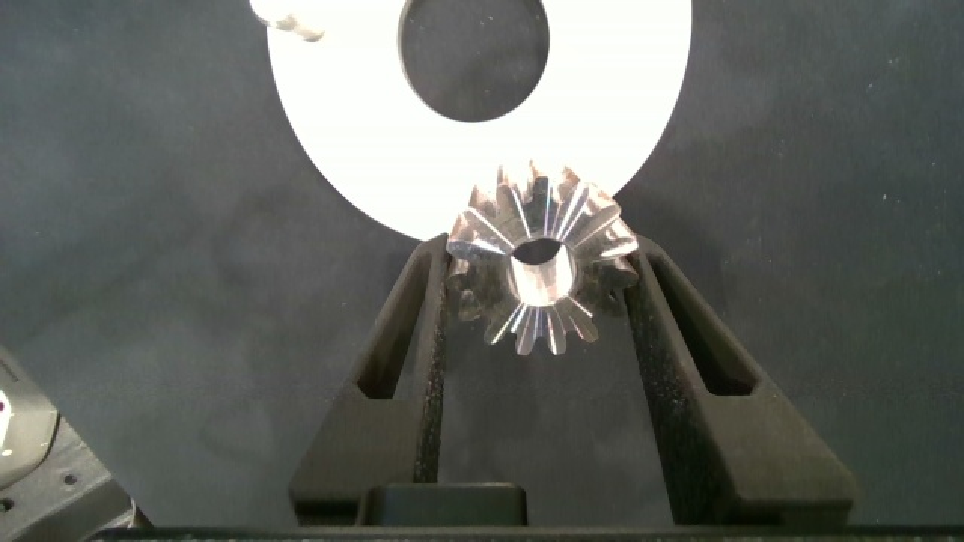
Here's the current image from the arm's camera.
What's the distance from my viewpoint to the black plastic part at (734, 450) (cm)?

6.8

